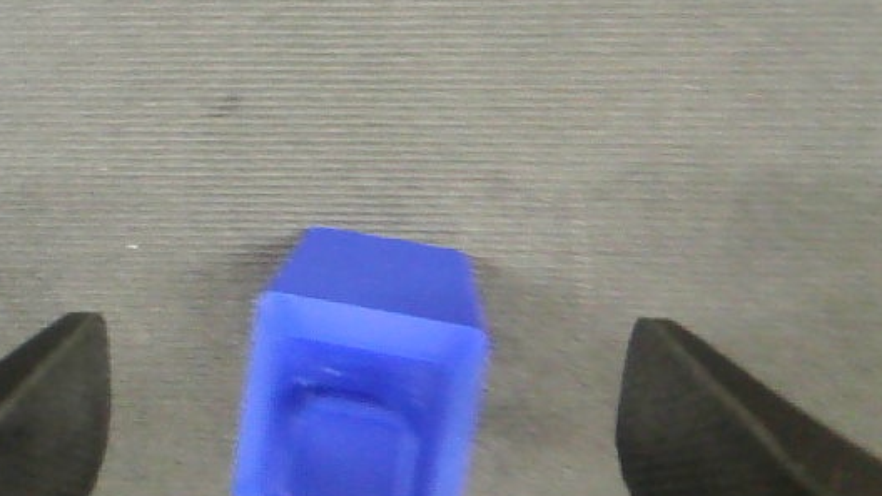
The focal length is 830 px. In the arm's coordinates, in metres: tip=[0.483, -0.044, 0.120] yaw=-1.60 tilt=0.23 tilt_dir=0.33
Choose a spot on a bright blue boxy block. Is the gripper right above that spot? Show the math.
Bright blue boxy block: at (368, 346)
Spot straight below the gripper: (386, 292)
Gap right in the image: about -0.003 m
Gap up in the image: about -0.009 m
Image right, in the arm's axes = (cos(yaw), sin(yaw)) = (cos(-1.60), sin(-1.60)) = (-0.029, -1.000)
Image up, in the arm's axes = (-sin(yaw), cos(yaw)) = (1.000, -0.029)
Move = gap right * image right + gap up * image up = -0.003 * (-0.029, -1.000) + (-0.009) * (1.000, -0.029) = (-0.009, 0.003) m
New position = tip + move = (0.483, -0.044) + (-0.009, 0.003) = (0.474, -0.041) m
Length of the move = sqrt((-0.009)^2 + 0.003^2) = 0.009 m
Lined up (within 0.02 m)? 0.009 < 0.02, so yes
